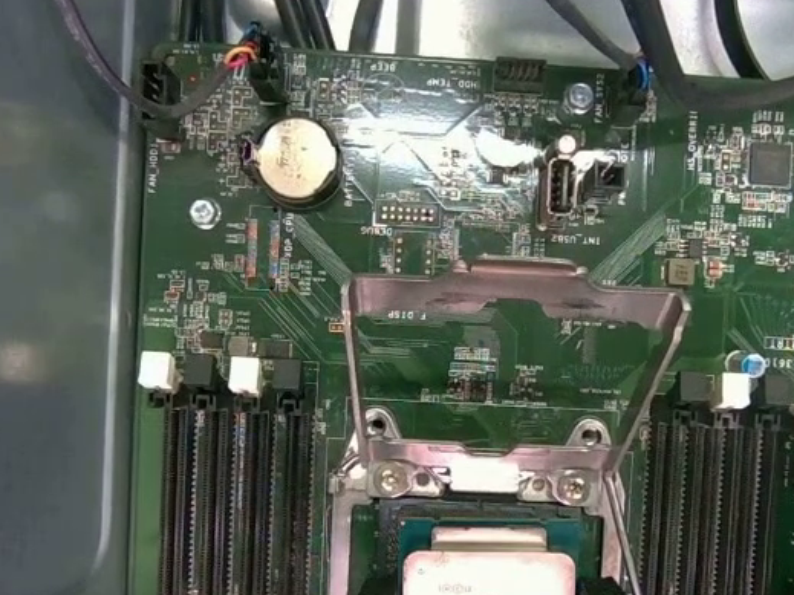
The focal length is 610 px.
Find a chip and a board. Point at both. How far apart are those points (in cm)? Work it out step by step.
Chip: pixel (770, 159), depth ≈ 16.0 cm
Board: pixel (719, 213), depth ≈ 16.0 cm
Gap in the image plane ≈ 2.0 cm
Depth gap = 16.0 − 16.0 = 0.0 cm
Straight-line distance = √(gap in the image plane² + depth gap²) = √(2.0² + 0.0²) = 2.0 cm
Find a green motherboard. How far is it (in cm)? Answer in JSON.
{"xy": [756, 213], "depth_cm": 16.1}
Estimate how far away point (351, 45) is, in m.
0.170
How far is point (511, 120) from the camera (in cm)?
15.8
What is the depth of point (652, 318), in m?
0.160
